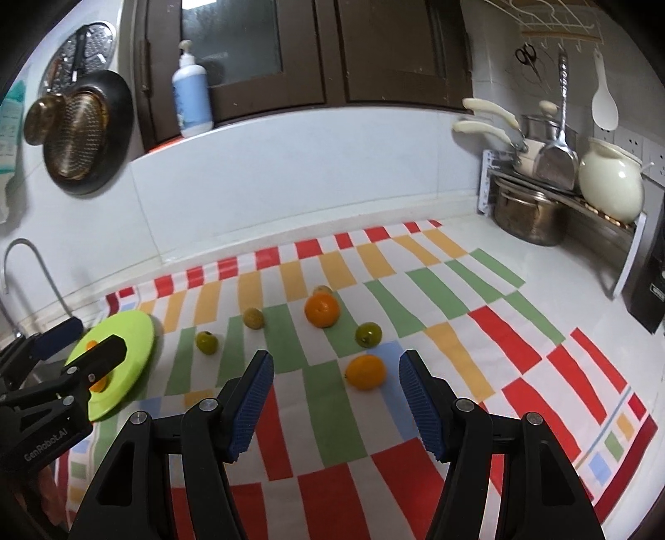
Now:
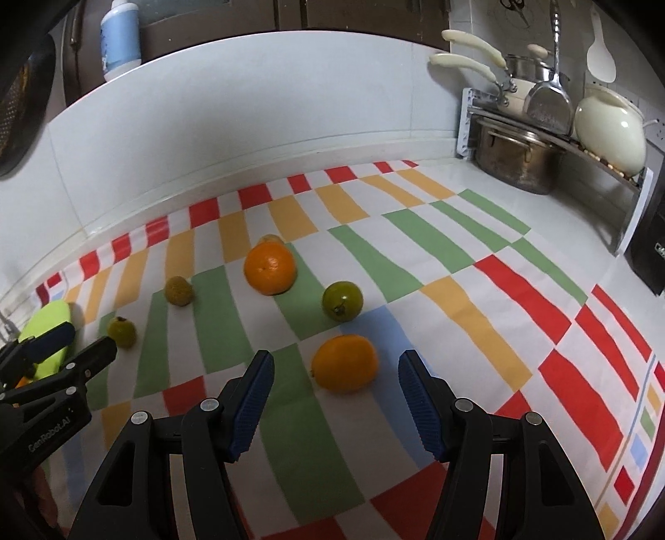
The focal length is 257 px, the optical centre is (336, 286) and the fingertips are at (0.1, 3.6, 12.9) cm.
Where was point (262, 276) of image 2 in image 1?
[317, 315]
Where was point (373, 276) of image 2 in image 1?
[392, 319]
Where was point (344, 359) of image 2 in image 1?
[364, 367]
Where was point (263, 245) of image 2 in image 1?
[319, 294]
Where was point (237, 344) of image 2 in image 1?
[297, 357]
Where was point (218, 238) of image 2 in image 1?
[280, 281]
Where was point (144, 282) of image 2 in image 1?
[220, 307]
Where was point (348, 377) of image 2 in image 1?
[366, 379]
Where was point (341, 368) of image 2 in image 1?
[362, 373]
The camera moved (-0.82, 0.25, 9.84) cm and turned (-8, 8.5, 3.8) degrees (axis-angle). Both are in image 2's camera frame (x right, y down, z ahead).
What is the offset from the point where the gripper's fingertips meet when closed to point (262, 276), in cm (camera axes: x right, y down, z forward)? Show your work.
Match in image 1: (317, 315)
Lens distortion: too large to triangulate
Depth by eye ≈ 18.2 cm
Right of the camera ≈ -5.5 cm
Down from the camera ≈ -0.7 cm
From the fingertips = (right, down, depth) − fingertips = (-5.5, -0.7, 18.2) − (0.1, 3.6, 12.9) = (-5.6, -4.3, 5.3) cm
Between the fingers? no
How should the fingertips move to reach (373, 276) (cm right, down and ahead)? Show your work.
Match in image 1: (392, 319)
Lens distortion: small
With the camera's turn undone = (392, 319) rotated by (8, -8.5, -3.8) degrees = (354, 280)
Shift in x = 354 − 373 = -19 px
Pixels from centre = 354 − 336 = 18 px
Depth = (focal length × move right − pixels from centre × move ahead) ÷ shift = (257 × (-0.82) − 18 × 9.84) ÷ (-19) = (-210.74 − 177.12) ÷ (-19) = -387.86 ÷ (-19) = 20.4 cm
Right of the camera = (x − centre x) × depth ÷ focal length = (373 − 336) × 20.4 ÷ 257 = 2.9 cm
Down from the camera = (y − centre y) × depth ÷ focal length = (276 − 286) × 20.4 ÷ 257 = -0.8 cm
From the fingertips = (right, down, depth) − fingertips = (2.9, -0.8, 20.4) − (0.1, 3.6, 12.9) = (2.8, -4.4, 7.5) cm
Between the fingers? no
